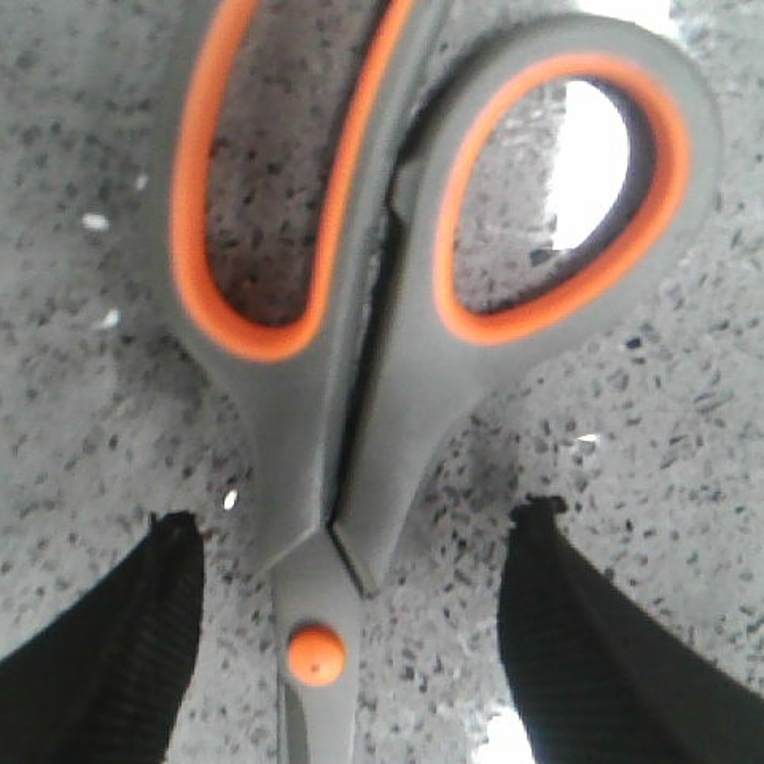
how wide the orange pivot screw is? approximately 1.0 cm
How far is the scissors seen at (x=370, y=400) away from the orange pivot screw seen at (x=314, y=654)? approximately 4.9 cm
